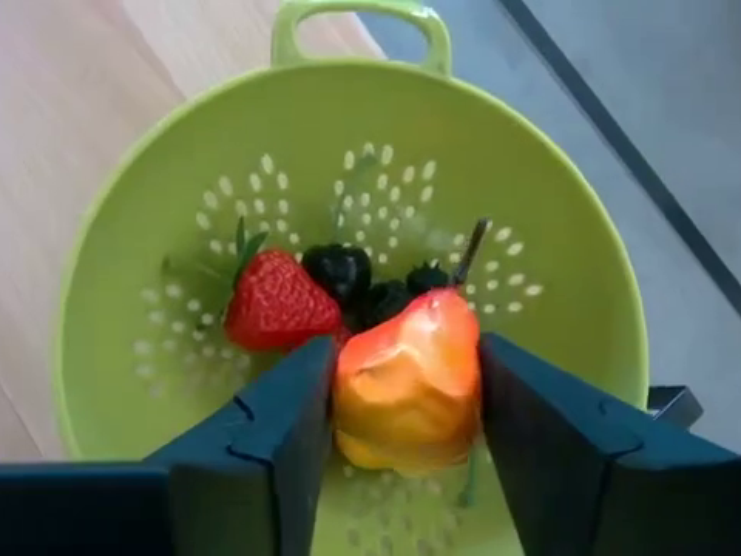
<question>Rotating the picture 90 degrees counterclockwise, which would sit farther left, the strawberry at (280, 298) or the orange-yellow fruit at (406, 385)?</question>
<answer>the strawberry</answer>
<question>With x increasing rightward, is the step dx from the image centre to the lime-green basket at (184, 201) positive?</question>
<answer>no</answer>
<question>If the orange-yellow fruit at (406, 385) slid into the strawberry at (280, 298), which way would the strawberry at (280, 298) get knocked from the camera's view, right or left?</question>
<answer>left</answer>
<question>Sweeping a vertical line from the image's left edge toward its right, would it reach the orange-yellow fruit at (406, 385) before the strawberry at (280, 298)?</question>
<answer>no</answer>
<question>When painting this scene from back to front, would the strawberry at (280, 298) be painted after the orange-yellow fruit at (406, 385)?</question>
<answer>no</answer>
